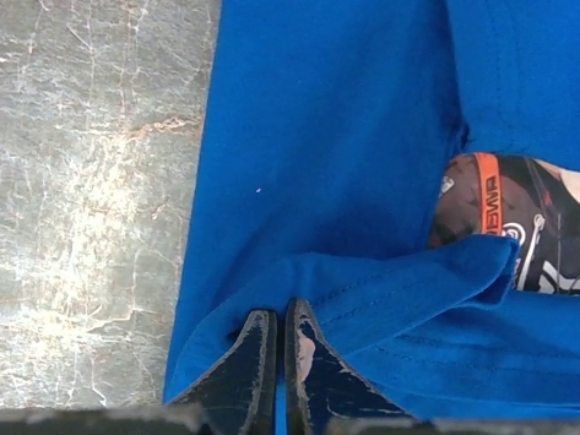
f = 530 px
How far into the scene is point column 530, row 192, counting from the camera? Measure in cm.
Its depth is about 19.1 cm.
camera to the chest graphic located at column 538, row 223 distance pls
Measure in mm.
I'd estimate 194 mm.
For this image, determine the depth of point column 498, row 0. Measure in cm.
I'd say 16.4 cm.
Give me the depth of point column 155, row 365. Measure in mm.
The camera is 189 mm from point column 155, row 365.
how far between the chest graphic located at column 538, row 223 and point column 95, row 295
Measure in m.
Just about 0.162 m.
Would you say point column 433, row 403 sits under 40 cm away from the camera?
yes
